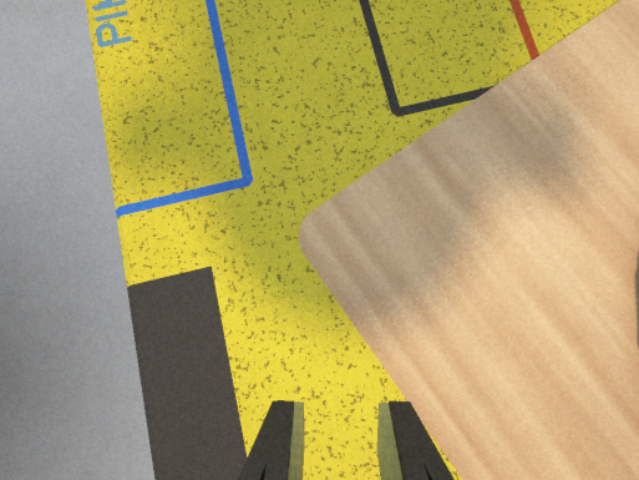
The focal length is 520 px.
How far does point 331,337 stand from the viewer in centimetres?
14.6

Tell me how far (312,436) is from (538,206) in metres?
0.091

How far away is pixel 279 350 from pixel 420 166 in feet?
0.220

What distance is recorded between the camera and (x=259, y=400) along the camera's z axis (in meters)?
0.144

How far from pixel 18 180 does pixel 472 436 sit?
1.153 meters

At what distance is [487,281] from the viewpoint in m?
0.147

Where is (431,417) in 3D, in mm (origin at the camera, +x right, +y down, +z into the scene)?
(30, 47, 140)

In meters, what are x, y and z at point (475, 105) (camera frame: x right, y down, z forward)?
(0.048, -0.041, 0.158)

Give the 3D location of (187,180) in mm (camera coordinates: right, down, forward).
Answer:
(-40, -18, 157)

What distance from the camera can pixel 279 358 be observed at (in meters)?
0.146

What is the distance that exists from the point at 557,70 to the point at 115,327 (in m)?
0.986

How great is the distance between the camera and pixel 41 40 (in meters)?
1.137

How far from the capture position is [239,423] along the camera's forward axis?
0.468 ft

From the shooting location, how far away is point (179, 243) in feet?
0.503

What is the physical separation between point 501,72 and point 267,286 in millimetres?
97

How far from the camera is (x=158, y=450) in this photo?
142 mm

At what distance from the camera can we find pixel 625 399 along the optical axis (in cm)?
14.0
